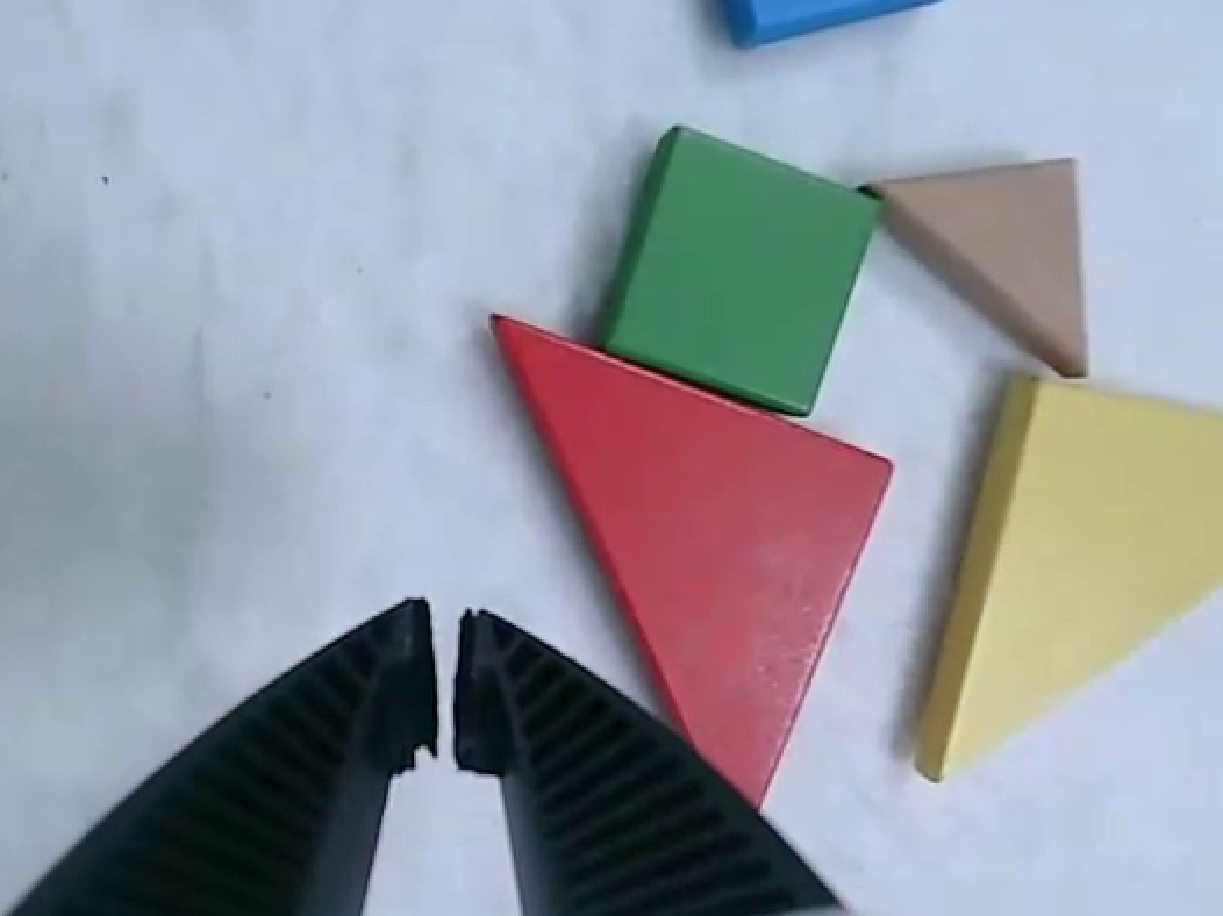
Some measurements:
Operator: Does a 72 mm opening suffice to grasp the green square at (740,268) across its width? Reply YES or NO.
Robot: YES.
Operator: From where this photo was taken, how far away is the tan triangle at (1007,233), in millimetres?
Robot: Around 167 mm.
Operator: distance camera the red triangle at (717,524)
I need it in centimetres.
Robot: Around 16.5 cm.
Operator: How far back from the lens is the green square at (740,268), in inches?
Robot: Around 6.3 in.
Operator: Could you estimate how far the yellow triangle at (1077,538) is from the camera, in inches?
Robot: Around 6.8 in.
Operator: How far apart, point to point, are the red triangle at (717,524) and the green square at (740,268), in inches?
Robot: Around 1.6 in.
